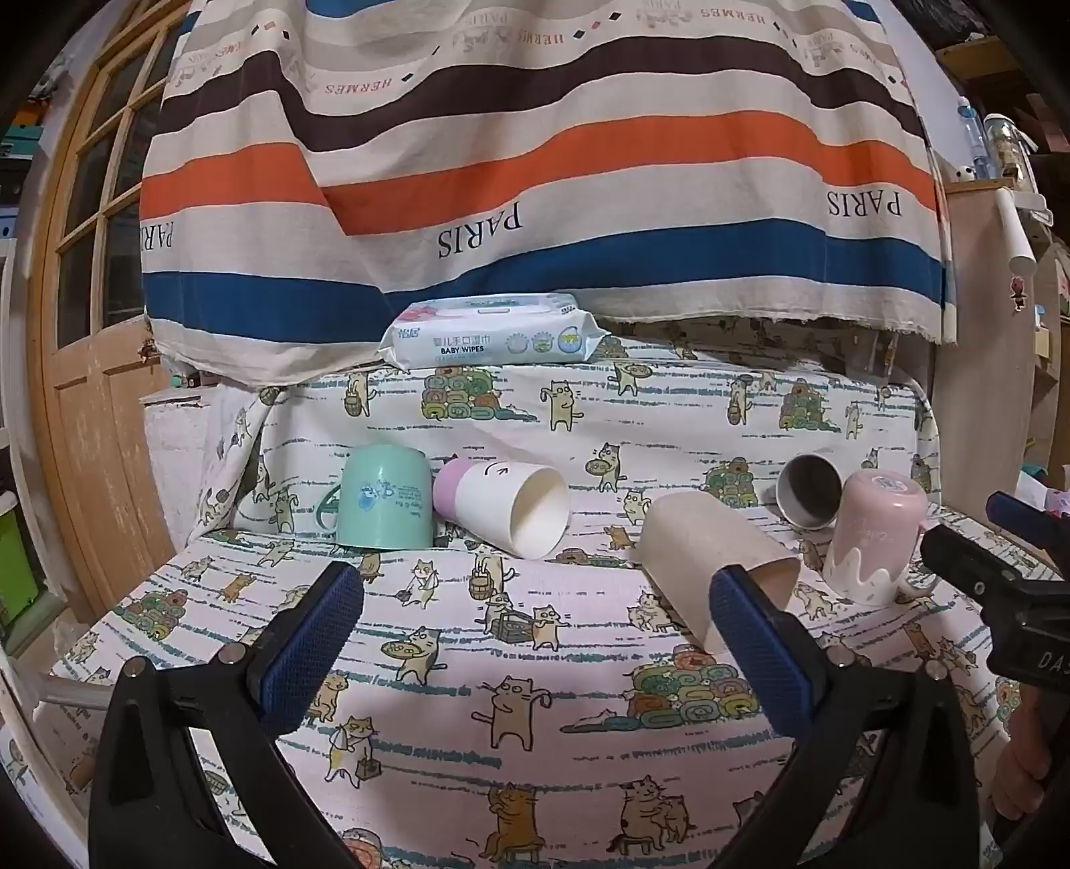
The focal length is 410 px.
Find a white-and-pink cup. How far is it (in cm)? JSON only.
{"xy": [507, 501], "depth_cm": 30.5}
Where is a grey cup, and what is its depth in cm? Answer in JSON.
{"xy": [810, 490], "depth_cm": 39.5}
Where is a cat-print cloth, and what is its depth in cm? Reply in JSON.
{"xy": [536, 736], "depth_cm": 16.7}
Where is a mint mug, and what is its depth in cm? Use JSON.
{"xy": [380, 497], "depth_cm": 32.3}
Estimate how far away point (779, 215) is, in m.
0.326
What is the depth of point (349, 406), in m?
0.374
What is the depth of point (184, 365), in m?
0.360
